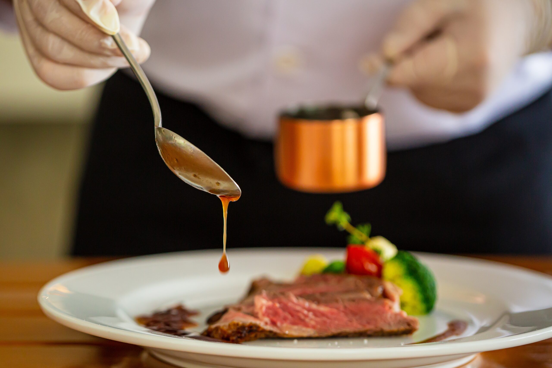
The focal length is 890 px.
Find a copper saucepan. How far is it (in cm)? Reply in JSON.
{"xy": [331, 149], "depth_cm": 54.6}
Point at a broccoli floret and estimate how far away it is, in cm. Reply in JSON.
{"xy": [412, 283], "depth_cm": 50.4}
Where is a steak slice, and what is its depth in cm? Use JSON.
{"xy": [314, 310], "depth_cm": 46.8}
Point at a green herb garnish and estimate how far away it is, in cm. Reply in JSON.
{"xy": [345, 224], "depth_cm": 56.0}
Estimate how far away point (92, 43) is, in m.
0.44
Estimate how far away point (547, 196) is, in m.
0.68
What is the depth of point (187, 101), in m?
0.66
